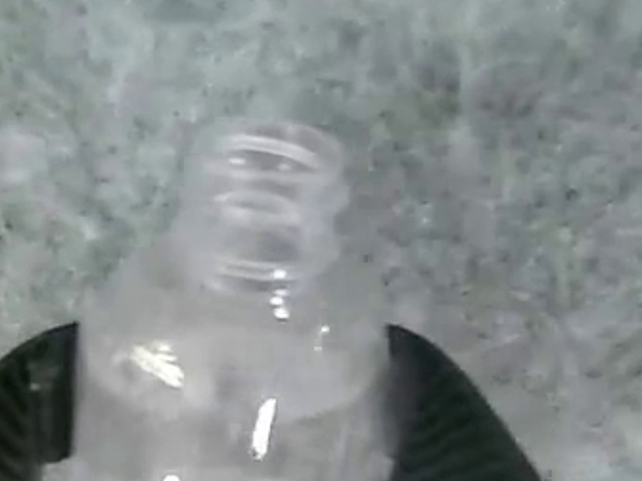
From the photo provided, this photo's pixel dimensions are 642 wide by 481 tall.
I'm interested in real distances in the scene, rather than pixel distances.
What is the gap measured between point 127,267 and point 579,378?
0.075 metres

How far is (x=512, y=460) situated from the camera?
0.106 meters

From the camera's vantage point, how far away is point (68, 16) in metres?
0.115

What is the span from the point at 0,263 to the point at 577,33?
0.092 metres

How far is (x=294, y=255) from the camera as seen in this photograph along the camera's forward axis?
0.123 meters

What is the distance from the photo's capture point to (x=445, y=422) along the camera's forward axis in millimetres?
114

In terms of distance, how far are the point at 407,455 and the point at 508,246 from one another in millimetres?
39

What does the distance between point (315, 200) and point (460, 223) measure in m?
0.023

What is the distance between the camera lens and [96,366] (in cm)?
12.4

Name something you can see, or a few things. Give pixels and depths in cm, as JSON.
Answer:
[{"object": "open bottle", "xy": [253, 238], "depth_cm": 12.2}]

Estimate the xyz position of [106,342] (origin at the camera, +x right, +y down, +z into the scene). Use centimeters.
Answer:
(-3.2, 1.5, 12.7)

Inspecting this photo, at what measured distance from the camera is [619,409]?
148mm

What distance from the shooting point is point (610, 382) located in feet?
0.478

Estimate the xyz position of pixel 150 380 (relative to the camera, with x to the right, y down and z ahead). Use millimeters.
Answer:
(-26, 21, 129)

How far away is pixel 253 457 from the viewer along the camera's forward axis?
13.4 cm
